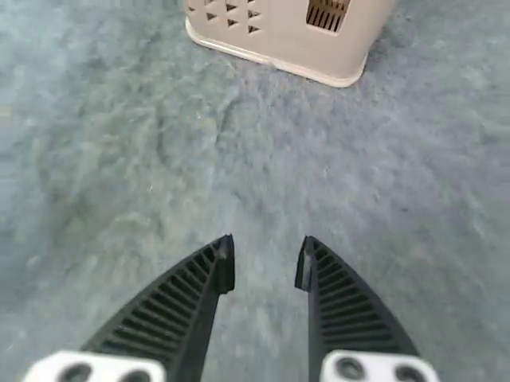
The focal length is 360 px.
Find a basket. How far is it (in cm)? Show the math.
Pixel: (279, 40)
Edge pixels: (196, 43), (372, 43)
Apparent size = 372 - 196 = 176 px
Actual size ≈ 12.9 cm
Depth = focal length · actual size / apparent size = 360 · 12.9 / 176 = 26.4 cm
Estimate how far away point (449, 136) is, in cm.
26.1
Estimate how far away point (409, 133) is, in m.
0.262
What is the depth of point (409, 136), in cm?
26.2
